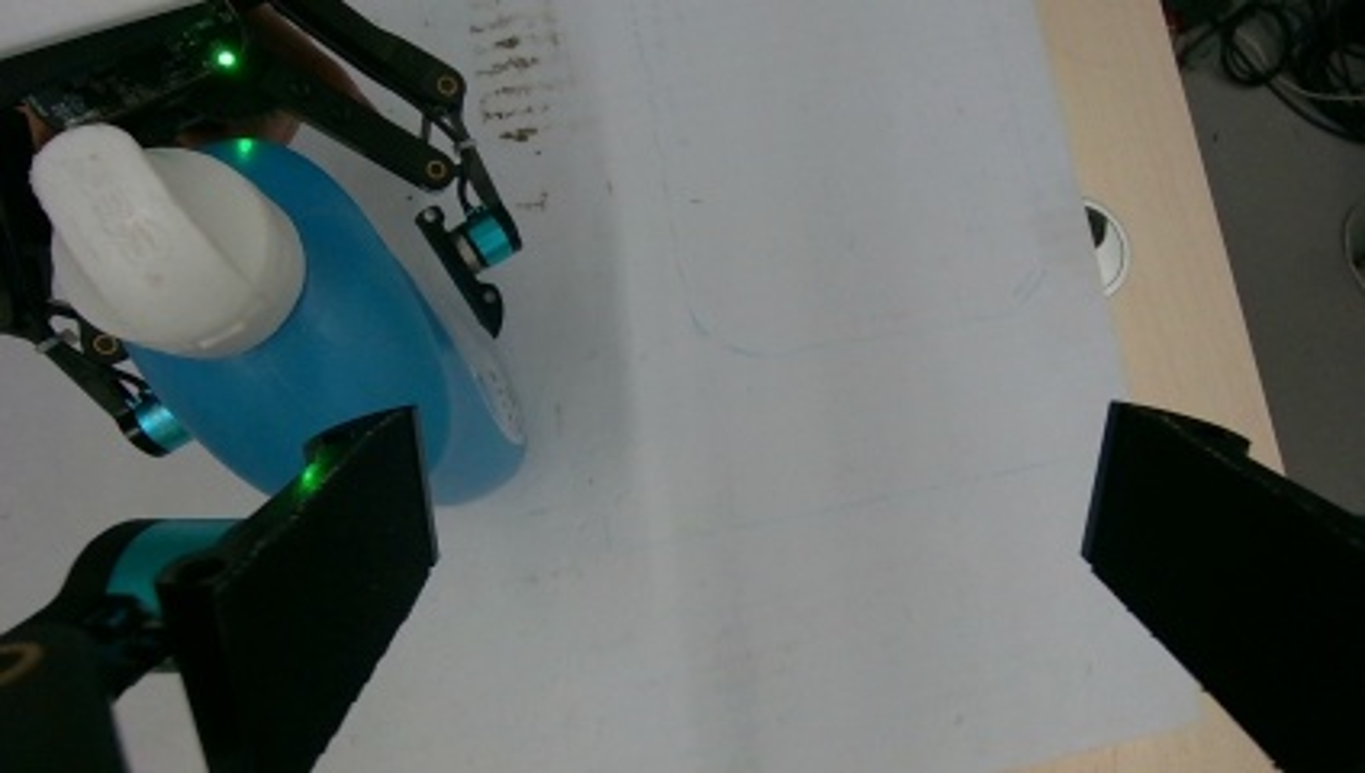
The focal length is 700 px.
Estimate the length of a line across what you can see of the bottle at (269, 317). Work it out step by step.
Actual span ≈ 5.2 cm
Endpoints: (171, 408), (371, 225)
Apparent span = √((371 - 171)² + (408 - 225)²) = 271 px
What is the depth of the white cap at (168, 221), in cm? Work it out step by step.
Actual span ≈ 3.1 cm
Endpoints: (134, 339), (189, 153)
Apparent span = √((189 - 134)² + (339 - 153)²) = 194 px
Depth = focal length × actual span / apparent span = 700 × 3.1 / 194 = 11.2 cm
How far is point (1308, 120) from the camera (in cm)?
118.6
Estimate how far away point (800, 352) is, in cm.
32.0
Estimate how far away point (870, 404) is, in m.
0.321
